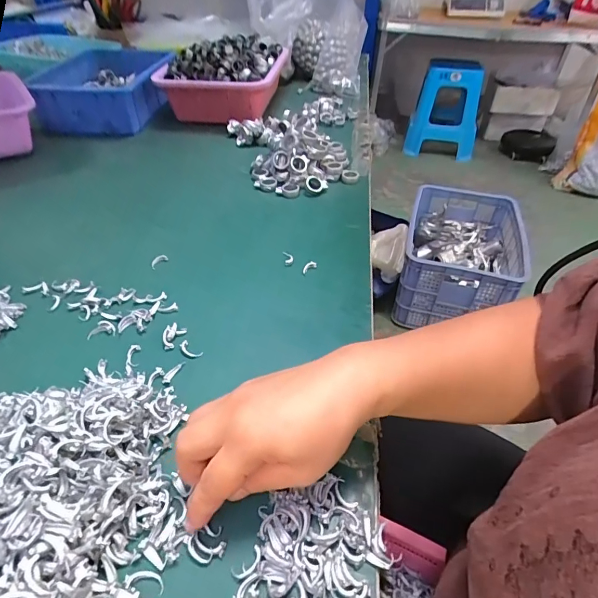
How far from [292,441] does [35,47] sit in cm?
110.6

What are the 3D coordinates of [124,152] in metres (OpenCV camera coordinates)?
(-0.290, -0.242, 0.661)

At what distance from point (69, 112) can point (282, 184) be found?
16.61 inches

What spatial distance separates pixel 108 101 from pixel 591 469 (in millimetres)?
783

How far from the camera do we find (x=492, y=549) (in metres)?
0.238

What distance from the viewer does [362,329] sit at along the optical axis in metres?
0.387

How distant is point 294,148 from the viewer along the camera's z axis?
560mm

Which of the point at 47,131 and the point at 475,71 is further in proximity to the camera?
the point at 475,71

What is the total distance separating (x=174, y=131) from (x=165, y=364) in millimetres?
553

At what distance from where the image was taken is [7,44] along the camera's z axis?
2.902ft

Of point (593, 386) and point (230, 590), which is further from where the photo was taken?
point (593, 386)

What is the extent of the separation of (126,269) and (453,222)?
1220mm

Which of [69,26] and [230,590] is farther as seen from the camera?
[69,26]

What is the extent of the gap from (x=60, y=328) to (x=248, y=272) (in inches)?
7.47

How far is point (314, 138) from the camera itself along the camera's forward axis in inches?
22.41

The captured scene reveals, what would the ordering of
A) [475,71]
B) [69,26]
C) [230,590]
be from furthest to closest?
[475,71], [69,26], [230,590]

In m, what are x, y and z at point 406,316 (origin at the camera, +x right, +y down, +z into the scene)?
(0.365, 0.061, 1.348)

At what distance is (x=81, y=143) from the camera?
0.692 meters

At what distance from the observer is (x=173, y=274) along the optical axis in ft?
1.425

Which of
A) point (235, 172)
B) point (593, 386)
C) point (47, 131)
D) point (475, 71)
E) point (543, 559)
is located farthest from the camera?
point (475, 71)

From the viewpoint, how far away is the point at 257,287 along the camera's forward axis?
0.421 metres

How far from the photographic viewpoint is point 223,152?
0.677 m

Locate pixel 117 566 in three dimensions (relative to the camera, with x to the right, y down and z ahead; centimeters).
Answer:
(-10.6, 15.7, 23.4)
